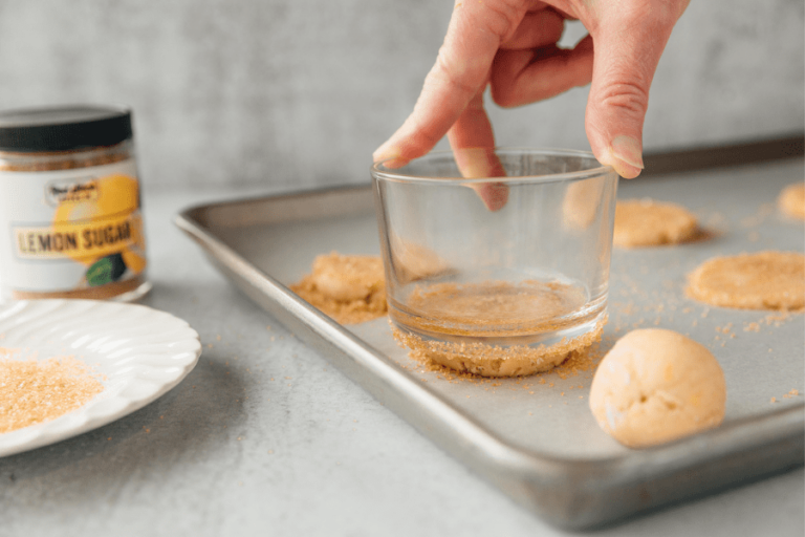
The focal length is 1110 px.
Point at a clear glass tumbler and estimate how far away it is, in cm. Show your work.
Pixel: (496, 251)
Edges: (383, 253), (611, 246)
Size in pixels = sqrt((611 - 383)^2 + (253 - 246)^2) = 228 px
Real size: about 7.8 cm
Depth = focal length * real size / size in pixels = 1110 * 7.8 / 228 = 38.0 cm
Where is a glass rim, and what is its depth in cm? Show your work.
Pixel: (516, 178)
Edges: (371, 172), (610, 166)
Size in pixels = sqrt((610 - 371)^2 + (172 - 166)^2) = 239 px
Real size: about 8.0 cm
Depth = focal length * real size / size in pixels = 1110 * 8.0 / 239 = 37.2 cm
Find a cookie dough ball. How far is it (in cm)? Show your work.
Pixel: (657, 388)
Edges: (590, 396), (723, 381)
Size in pixels = sqrt((723 - 590)^2 + (396 - 381)^2) = 134 px
Real size: about 4.0 cm
Depth = focal length * real size / size in pixels = 1110 * 4.0 / 134 = 33.1 cm
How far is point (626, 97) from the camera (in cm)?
38.4
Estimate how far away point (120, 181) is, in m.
0.47
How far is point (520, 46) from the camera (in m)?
0.50
